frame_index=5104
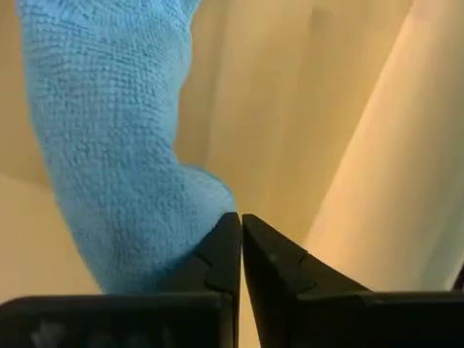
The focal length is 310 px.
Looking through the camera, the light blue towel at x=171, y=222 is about 0.094m away.
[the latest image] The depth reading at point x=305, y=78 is 0.157m.
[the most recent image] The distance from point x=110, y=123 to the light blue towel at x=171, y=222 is 0.035m.
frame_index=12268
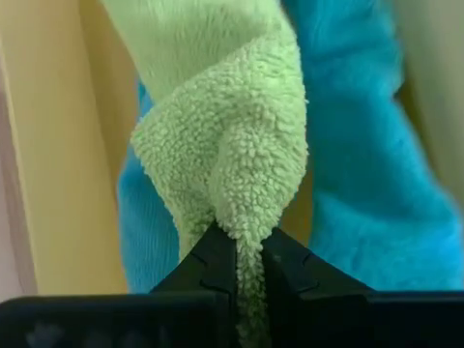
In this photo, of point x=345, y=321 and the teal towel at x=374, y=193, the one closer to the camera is point x=345, y=321.
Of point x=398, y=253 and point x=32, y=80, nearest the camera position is point x=398, y=253.
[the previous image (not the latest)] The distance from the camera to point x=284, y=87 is 0.155m.
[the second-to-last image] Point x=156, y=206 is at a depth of 0.093m.
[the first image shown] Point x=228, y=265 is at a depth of 0.069m.
